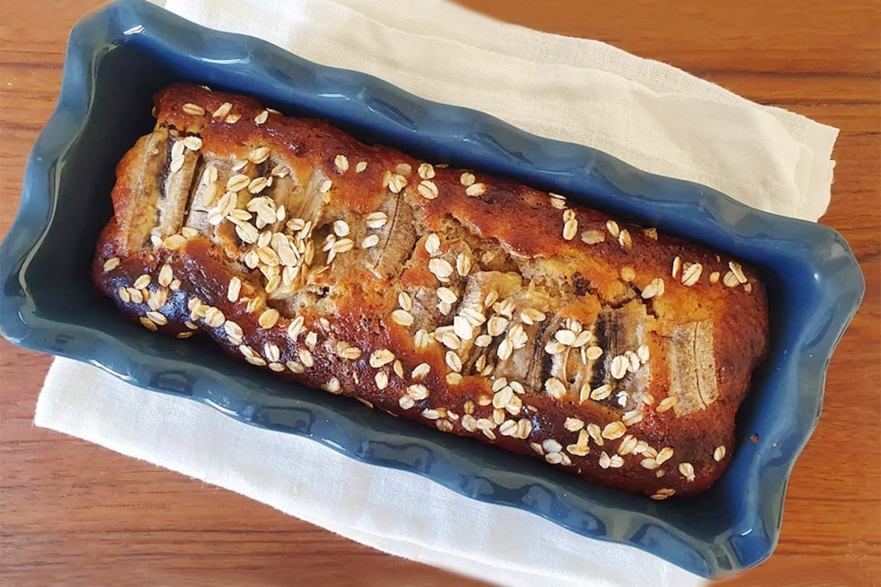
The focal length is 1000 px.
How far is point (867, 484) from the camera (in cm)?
39.8
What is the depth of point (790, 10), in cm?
40.7
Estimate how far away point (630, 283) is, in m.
0.350
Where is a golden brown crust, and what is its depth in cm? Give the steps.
Location: (433, 289)
Opposite edges: (115, 187), (741, 397)
Apparent size = √((741 − 115)² + (397 − 187)²) = 660 px
Physical size ≈ 23.0 cm
Distance from the camera = focal length × physical size ÷ apparent size = 1000 × 23.0 ÷ 660 = 34.8 cm
